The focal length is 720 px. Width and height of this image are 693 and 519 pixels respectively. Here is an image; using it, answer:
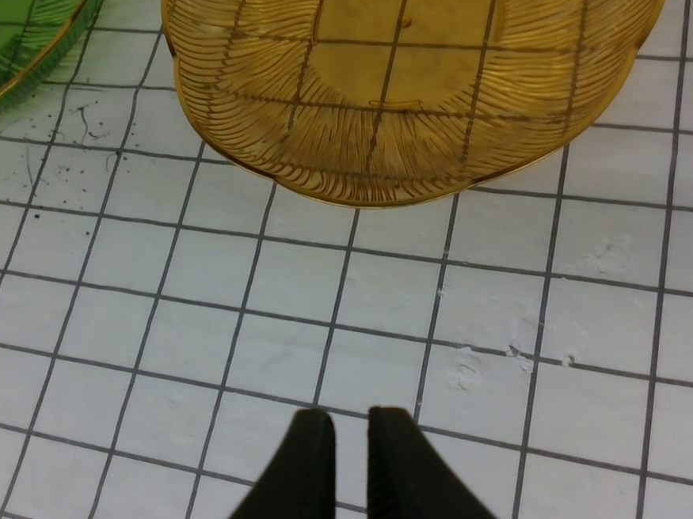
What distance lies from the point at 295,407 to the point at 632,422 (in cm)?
14.9

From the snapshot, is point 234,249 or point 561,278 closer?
point 561,278

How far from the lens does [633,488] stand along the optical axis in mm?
302

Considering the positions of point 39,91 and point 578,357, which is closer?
point 578,357

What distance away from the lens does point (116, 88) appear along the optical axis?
42.7cm

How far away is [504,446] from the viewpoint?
12.49 inches

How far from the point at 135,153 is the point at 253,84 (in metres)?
0.078

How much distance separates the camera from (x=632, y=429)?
0.310 meters

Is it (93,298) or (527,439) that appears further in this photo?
(93,298)

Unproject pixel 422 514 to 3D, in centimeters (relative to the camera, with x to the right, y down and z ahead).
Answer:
(0.9, 2.9, 8.1)

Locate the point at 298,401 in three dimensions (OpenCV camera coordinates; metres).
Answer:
(-0.023, 0.068, 0.342)

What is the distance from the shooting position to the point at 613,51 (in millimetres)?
345

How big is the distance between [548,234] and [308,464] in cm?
27.4

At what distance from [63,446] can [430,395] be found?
0.185 m

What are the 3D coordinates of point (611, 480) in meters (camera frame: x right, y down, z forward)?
(0.111, 0.093, 0.305)

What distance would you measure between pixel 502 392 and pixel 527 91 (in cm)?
15.4

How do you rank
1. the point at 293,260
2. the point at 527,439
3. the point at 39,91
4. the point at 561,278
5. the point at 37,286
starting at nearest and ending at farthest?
the point at 527,439
the point at 561,278
the point at 293,260
the point at 37,286
the point at 39,91

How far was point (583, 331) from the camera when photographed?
327mm

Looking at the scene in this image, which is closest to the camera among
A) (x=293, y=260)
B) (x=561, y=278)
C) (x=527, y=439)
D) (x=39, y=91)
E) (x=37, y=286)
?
(x=527, y=439)

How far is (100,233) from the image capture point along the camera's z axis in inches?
15.56

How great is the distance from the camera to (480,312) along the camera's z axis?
1.113ft

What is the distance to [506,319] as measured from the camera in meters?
0.336

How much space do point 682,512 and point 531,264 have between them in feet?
0.398
